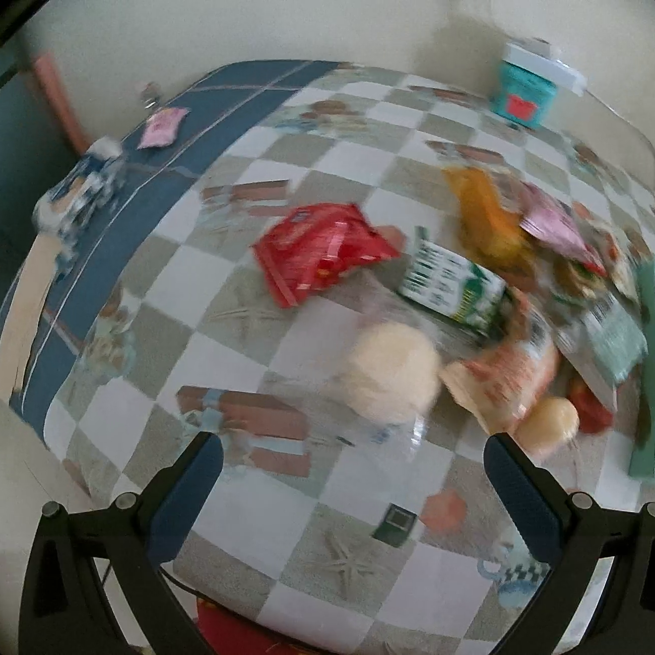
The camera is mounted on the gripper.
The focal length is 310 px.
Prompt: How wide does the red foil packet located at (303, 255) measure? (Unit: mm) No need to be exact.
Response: 79 millimetres.

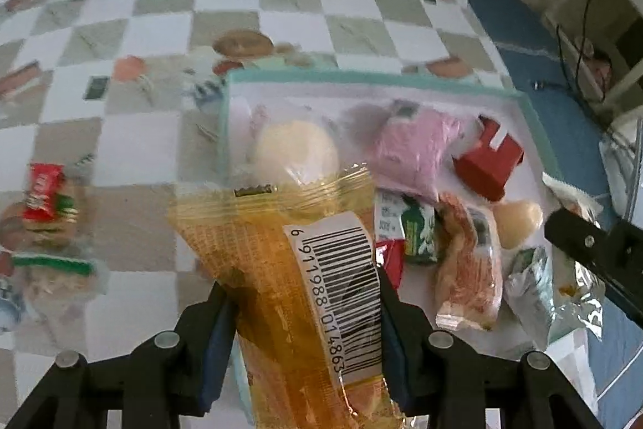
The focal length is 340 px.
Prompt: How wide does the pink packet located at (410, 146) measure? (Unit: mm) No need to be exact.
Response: 45 millimetres.

